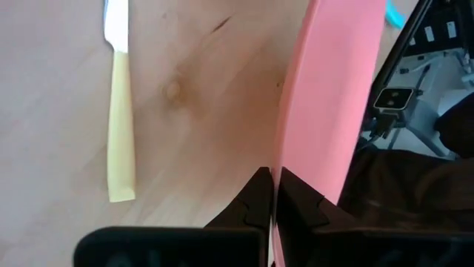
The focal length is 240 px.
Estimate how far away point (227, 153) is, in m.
0.25
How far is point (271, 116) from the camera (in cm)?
28.3
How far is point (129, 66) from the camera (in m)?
0.19
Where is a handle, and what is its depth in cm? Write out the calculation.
Pixel: (121, 147)
Edges: (121, 52), (121, 200)
Apparent span = 200 − 52 = 148 px
Physical span ≈ 11.4 cm
Depth = focal length × physical span / apparent span = 240 × 11.4 / 148 = 18.5 cm
